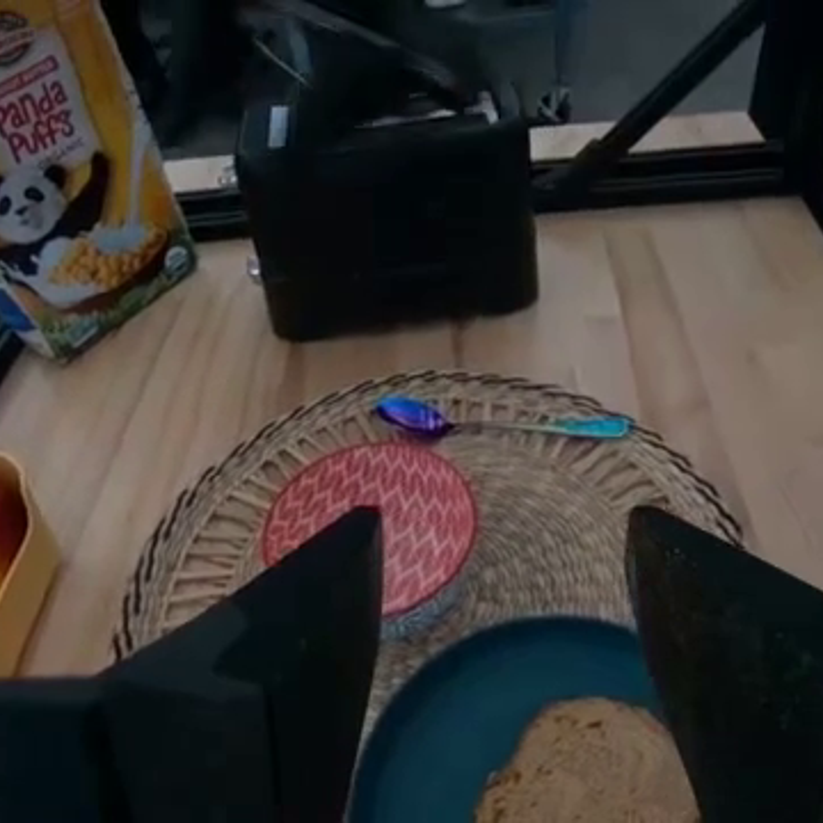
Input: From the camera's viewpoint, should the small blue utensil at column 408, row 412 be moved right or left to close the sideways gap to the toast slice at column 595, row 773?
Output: Right.
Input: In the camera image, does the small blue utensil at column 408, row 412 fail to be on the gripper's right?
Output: Yes.
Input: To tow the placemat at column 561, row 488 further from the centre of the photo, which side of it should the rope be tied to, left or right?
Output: Right.
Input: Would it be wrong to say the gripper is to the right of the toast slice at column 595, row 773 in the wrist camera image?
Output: Yes.
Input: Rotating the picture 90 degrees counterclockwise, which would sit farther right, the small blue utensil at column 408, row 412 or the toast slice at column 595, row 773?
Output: The toast slice.
